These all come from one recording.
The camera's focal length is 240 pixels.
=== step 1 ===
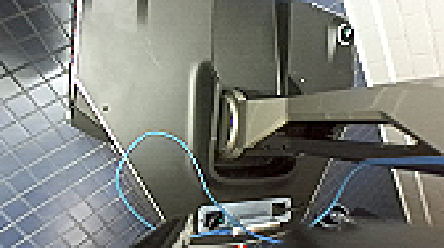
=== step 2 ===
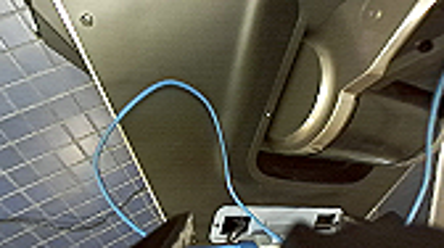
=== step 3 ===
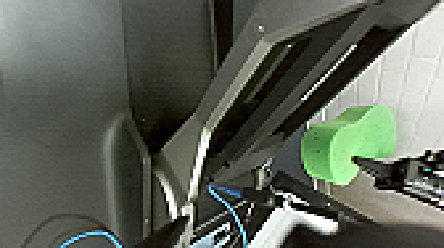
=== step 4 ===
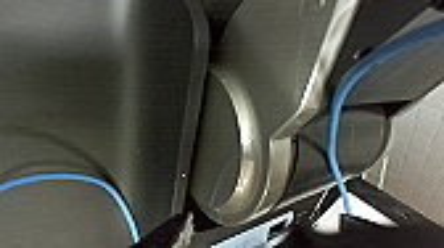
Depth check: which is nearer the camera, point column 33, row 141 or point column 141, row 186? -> Point column 33, row 141 is the nearer one.
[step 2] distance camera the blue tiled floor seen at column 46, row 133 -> Its depth is about 49.6 centimetres.
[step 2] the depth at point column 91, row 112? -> The depth is 51.0 centimetres.
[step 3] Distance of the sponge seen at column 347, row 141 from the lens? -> About 47.2 centimetres from the camera.
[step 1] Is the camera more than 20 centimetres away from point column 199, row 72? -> Yes.
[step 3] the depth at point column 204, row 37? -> It's 41.4 centimetres away.
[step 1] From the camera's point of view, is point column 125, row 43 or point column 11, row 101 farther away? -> Point column 11, row 101, by depth.
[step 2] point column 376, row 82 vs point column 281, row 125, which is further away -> Point column 281, row 125, I'd say.
